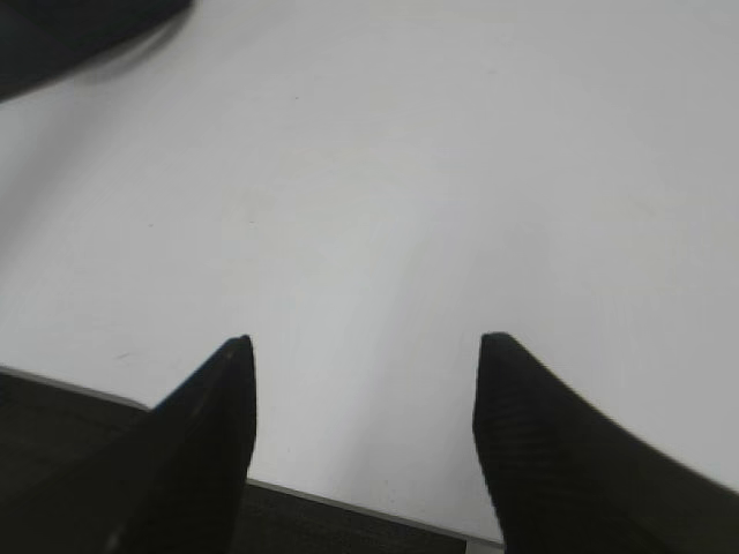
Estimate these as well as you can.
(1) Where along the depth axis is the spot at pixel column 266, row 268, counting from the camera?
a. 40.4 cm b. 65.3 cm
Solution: a
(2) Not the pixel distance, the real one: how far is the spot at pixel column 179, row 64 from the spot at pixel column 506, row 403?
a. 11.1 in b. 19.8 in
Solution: b
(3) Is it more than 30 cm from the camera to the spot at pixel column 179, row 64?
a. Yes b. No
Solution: a
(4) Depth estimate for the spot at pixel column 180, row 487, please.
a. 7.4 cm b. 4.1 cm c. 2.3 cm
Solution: a
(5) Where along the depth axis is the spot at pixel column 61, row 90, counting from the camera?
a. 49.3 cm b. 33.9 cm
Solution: a
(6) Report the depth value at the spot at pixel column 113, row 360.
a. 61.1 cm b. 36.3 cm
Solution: b
